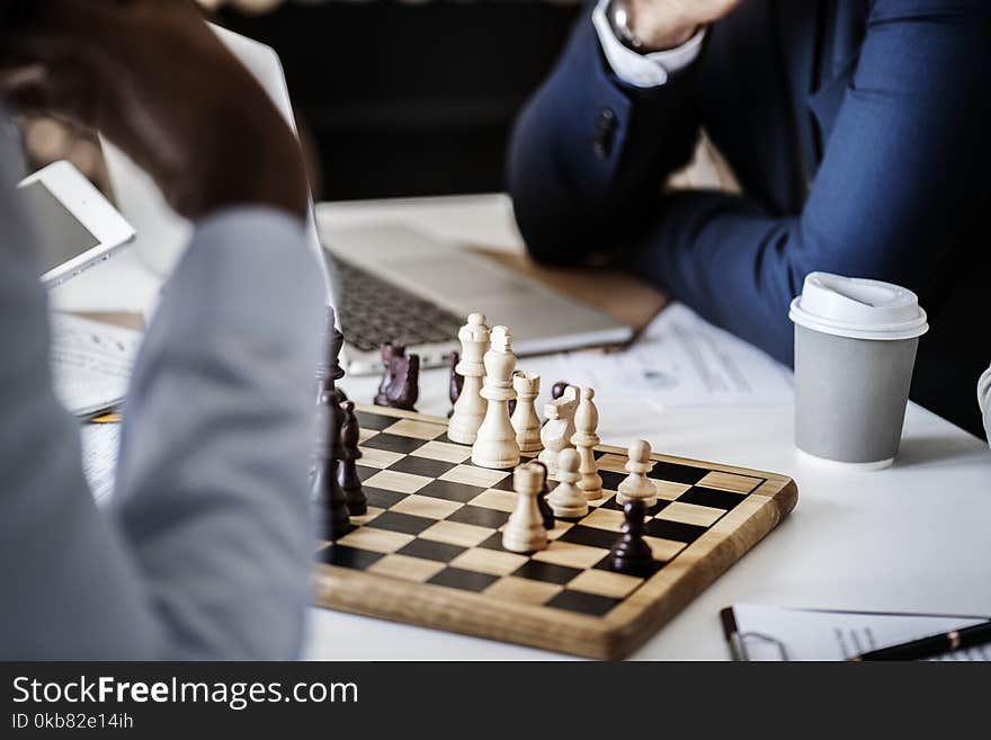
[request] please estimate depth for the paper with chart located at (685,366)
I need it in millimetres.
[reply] Close to 1311 mm.
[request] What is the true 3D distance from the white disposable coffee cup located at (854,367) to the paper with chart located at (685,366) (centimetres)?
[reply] Around 23.0 cm, point to point.
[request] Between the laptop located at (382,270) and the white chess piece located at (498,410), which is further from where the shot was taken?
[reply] The laptop.
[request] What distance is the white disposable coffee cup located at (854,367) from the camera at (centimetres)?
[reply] Maybe 109.4 cm.
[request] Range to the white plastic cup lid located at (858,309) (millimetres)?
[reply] It's about 1081 mm away.
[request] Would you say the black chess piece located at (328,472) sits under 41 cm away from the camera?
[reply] No.
